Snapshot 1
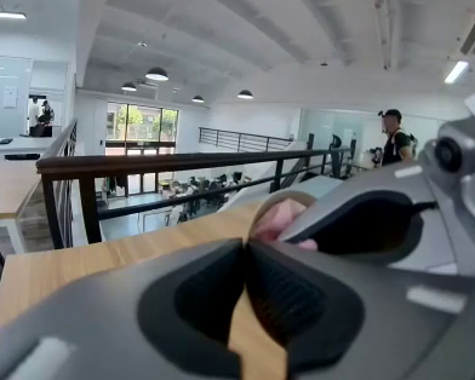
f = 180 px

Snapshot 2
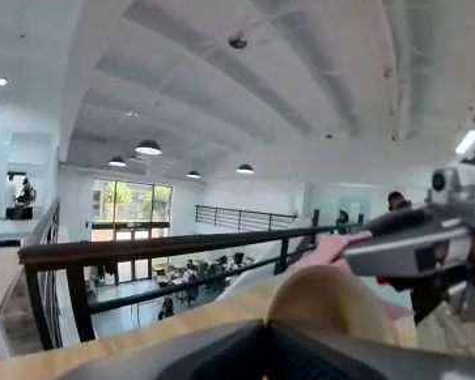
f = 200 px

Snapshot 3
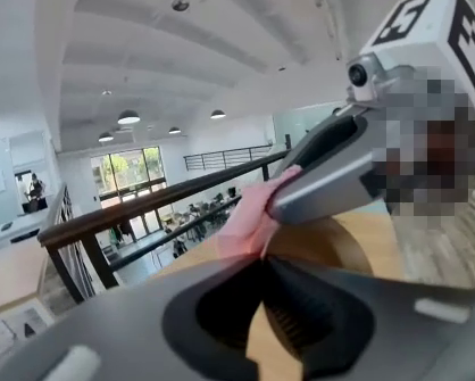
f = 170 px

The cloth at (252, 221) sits 0.1m from the camera.
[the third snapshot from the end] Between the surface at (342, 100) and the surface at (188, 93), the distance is 6.1m.
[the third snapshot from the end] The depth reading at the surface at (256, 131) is 6.8m.
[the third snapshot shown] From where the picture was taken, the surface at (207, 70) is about 4.9m away.
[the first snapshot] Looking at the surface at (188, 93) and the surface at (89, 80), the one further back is the surface at (188, 93).
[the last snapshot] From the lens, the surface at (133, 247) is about 7.4m away.
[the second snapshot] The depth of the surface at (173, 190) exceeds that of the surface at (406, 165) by 3.6m.
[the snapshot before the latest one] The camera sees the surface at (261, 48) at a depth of 3.1m.
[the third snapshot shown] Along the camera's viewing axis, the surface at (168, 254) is 6.3m out.
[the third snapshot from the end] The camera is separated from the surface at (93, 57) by 4.4m.
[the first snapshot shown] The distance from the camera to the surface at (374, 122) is 4.7m.
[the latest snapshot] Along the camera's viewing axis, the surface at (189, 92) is 6.1m out.
